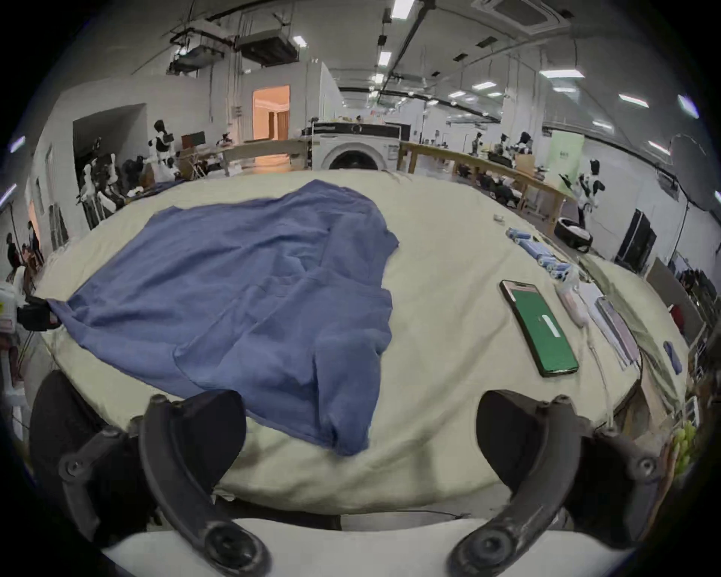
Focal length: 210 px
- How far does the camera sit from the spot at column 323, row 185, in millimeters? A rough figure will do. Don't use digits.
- Four hundred fifty-six millimetres.
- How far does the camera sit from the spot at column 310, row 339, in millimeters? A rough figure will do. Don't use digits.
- One hundred seventy-five millimetres.
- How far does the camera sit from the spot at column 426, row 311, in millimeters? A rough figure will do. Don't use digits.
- Two hundred thirty-three millimetres.
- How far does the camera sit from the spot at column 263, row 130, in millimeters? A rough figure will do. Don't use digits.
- Four thousand six hundred eighty-one millimetres.
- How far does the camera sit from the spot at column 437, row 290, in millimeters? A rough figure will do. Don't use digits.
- Two hundred sixty-four millimetres.
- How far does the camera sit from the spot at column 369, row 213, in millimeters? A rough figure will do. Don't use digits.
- Three hundred eighty-four millimetres.
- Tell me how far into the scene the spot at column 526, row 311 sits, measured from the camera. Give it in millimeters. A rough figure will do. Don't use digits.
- Two hundred twenty-nine millimetres.
